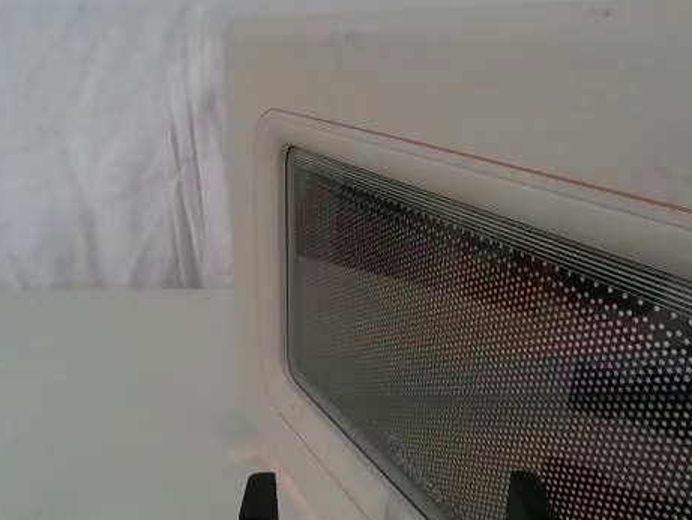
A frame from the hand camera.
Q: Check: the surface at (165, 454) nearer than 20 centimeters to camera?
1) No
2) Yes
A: 1
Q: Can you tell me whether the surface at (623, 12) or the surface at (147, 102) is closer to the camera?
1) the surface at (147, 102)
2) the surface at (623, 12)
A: 2
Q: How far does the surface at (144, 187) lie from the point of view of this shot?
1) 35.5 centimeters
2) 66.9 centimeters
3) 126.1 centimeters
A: 2
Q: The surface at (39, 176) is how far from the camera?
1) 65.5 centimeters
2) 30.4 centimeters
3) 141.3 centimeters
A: 1
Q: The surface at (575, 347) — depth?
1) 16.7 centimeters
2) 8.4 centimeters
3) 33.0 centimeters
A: 1
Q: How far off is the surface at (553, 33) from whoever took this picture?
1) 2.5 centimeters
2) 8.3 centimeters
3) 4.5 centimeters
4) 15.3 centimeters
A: 4
